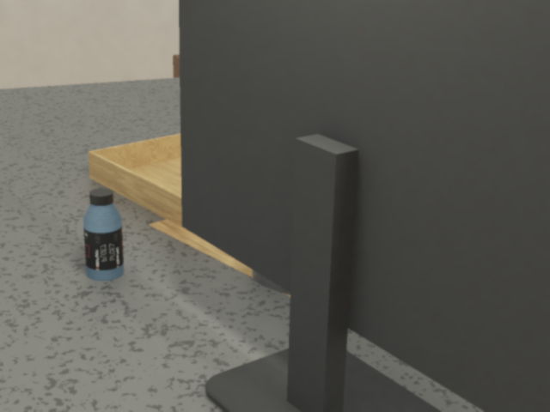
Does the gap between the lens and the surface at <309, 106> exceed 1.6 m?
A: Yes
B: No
B: No
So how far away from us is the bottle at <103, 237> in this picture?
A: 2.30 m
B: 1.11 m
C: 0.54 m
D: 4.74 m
B: 1.11 m
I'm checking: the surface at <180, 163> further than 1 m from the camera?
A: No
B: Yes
B: Yes
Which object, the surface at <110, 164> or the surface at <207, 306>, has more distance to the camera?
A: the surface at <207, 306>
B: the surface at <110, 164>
B: the surface at <110, 164>
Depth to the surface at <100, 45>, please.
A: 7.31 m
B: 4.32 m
B: 4.32 m
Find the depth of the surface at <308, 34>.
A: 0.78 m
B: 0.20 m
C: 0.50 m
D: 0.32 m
A: 0.78 m
